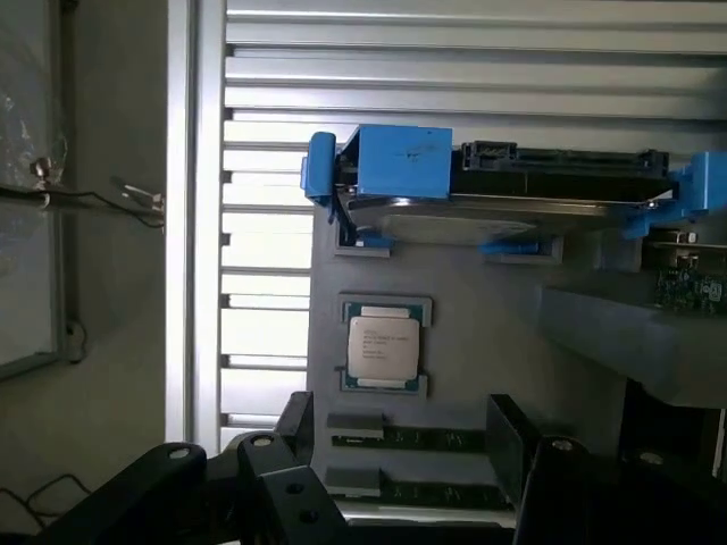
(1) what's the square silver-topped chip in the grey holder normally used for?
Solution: running a computer's processing
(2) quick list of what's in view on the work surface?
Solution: CPU, two memory sticks, hard drive in blue caddy, grey holders
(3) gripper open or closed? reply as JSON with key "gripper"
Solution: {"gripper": "open"}
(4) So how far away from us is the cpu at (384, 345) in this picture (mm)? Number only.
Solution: 269
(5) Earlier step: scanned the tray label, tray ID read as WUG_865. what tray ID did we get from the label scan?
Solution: WUG_865
